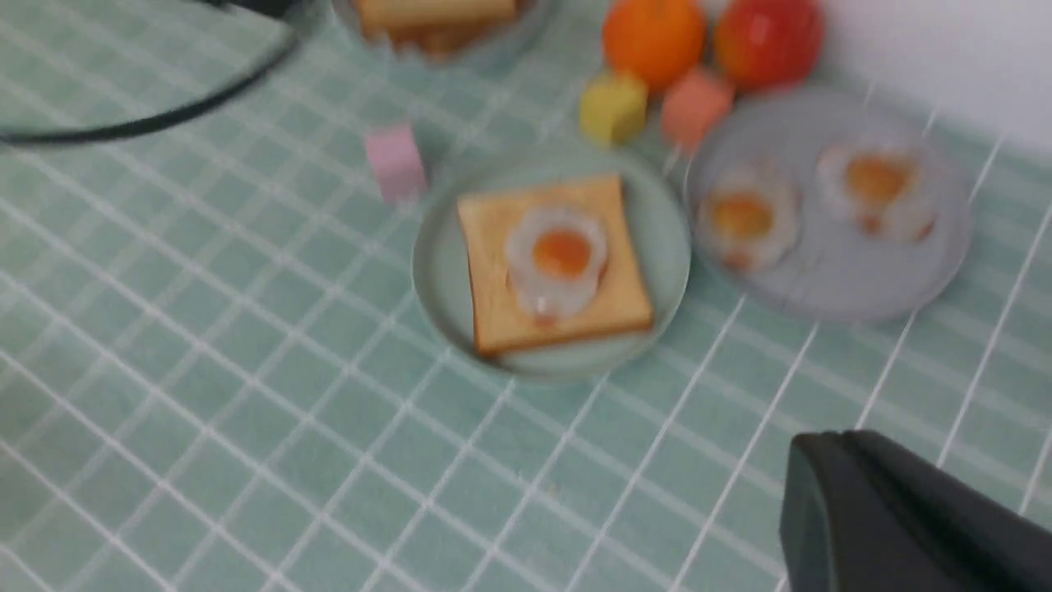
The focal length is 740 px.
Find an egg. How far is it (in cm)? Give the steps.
Pixel: (556, 239)
Opposite edges: (507, 261), (606, 261)
Span in the image = 606 - 507 = 99 px
Physical span: about 6.4 cm
Depth = focal length * physical span / span in the image = 740 * 6.4 / 99 = 47.8 cm
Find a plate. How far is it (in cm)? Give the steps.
Pixel: (549, 163)
Opposite edges: (423, 308), (683, 218)
Span in the image = sqrt((683 - 423)^2 + (308 - 218)^2) = 275 px
Physical span: about 18.7 cm
Depth = focal length * physical span / span in the image = 740 * 18.7 / 275 = 50.3 cm
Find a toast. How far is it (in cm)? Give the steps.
Pixel: (619, 313)
Opposite edges: (469, 277), (635, 252)
Span in the image = sqrt((635 - 469)^2 + (277 - 252)^2) = 168 px
Physical span: about 11.1 cm
Depth = focal length * physical span / span in the image = 740 * 11.1 / 168 = 48.9 cm
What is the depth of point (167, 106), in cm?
63.6
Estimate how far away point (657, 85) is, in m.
0.553
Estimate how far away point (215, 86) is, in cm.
64.1
